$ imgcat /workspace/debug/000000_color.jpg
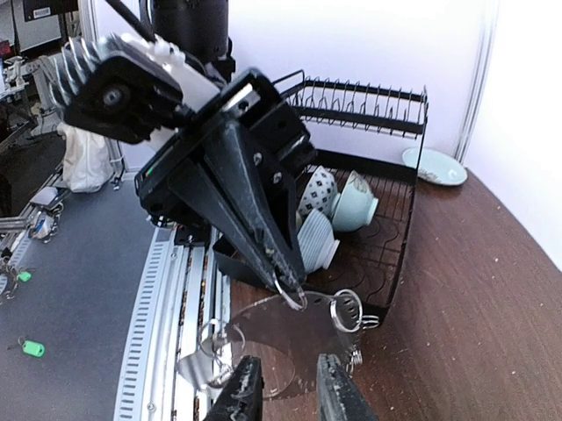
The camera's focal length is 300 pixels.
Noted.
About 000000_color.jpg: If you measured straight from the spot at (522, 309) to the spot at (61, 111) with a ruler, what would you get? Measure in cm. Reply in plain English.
63.8 cm or so.
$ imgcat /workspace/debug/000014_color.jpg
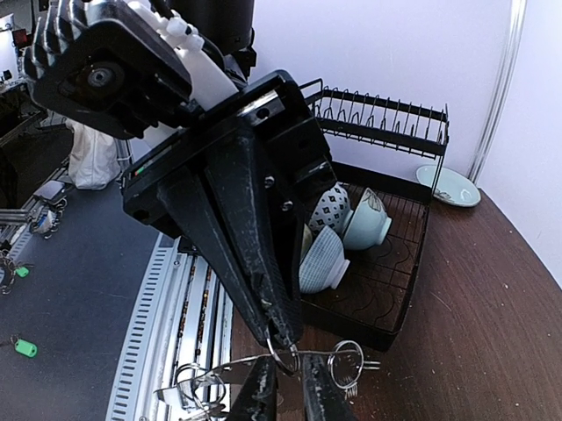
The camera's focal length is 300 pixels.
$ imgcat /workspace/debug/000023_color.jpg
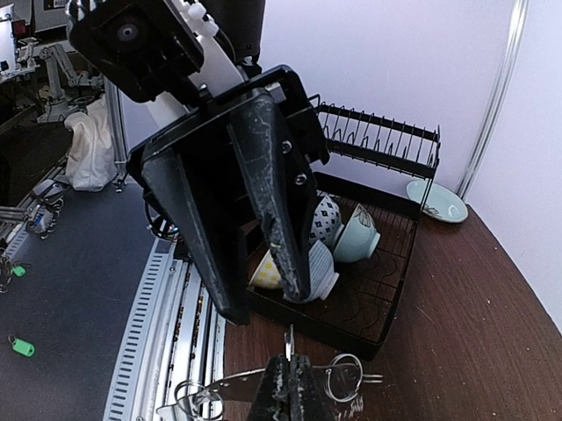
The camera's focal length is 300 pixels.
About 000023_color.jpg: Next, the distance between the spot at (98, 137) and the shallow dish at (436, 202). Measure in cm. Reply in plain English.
About 92.5 cm apart.
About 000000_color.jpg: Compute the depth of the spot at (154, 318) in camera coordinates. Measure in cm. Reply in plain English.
That's 40.7 cm.
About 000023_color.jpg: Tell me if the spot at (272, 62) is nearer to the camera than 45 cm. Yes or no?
No
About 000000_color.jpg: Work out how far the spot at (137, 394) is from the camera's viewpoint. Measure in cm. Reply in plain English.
Looks like 30.8 cm.
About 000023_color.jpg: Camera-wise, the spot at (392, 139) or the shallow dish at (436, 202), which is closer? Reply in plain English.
The spot at (392, 139) is closer.
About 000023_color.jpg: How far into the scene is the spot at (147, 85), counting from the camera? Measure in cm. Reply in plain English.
That's 10.6 cm.
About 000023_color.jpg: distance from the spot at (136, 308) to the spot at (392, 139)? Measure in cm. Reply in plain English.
65.2 cm
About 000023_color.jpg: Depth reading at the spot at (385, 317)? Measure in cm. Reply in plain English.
That's 45.1 cm.
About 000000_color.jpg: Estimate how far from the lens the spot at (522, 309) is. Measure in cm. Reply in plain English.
The camera is 40.0 cm from the spot at (522, 309).
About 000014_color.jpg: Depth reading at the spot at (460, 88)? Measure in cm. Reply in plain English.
Somewhere near 66.0 cm.
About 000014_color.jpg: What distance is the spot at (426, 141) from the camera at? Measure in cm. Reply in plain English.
Roughly 37.6 cm.
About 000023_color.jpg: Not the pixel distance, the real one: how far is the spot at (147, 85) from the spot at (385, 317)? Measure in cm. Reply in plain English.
47.1 cm or so.
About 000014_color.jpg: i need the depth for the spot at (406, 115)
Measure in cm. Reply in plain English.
That's 62.7 cm.
